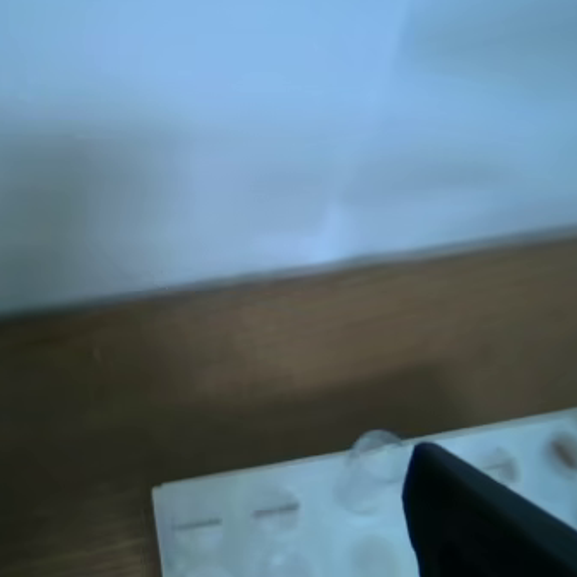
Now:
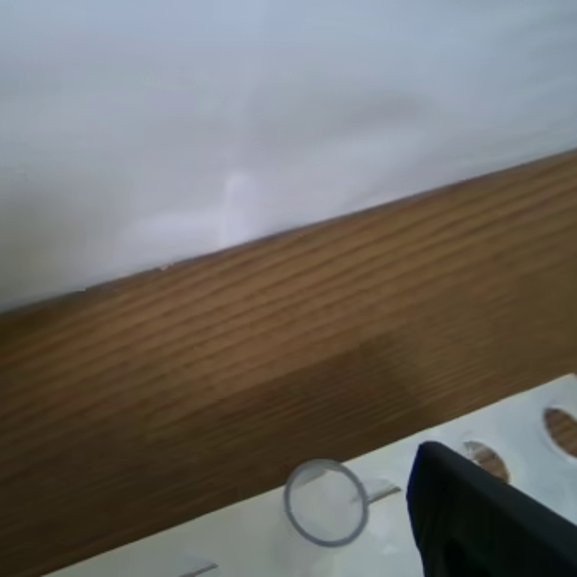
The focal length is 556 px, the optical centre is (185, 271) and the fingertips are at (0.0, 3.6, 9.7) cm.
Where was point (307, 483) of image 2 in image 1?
[368, 449]
